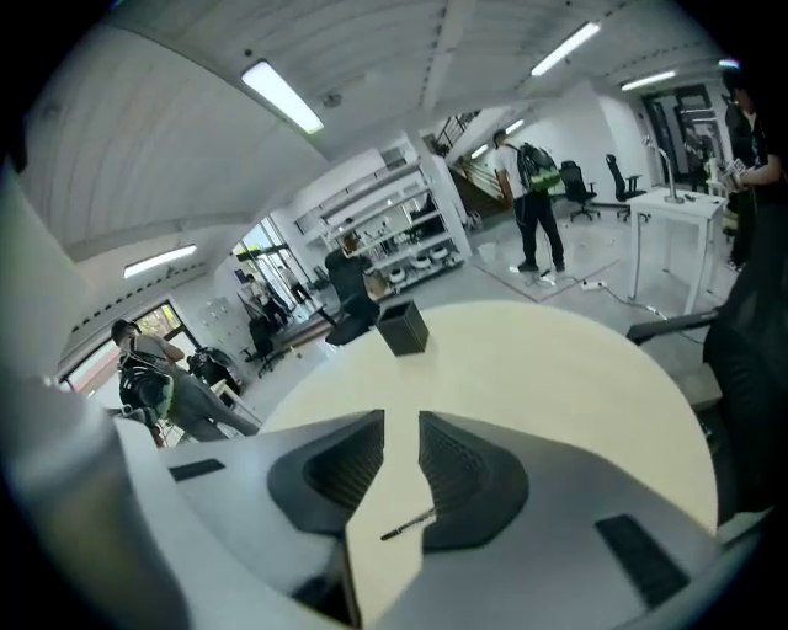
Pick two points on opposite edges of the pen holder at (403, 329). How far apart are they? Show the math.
Actual size ≈ 14.5 cm
Edge pixels: (390, 305), (415, 353)
Size in the image = sqrt((415 - 390)^2 + (353 - 305)^2) = 54 px
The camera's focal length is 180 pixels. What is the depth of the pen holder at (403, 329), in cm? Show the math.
Depth = focal length * actual size / size in the image = 180 * 14.5 / 54 = 48.3 cm
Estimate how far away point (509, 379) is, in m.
0.30
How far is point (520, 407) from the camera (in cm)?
25.1
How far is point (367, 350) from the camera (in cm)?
62.1
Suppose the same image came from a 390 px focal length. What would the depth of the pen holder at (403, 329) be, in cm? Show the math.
Depth = focal length * actual size / size in the image = 390 * 14.5 / 54 = 104.7 cm
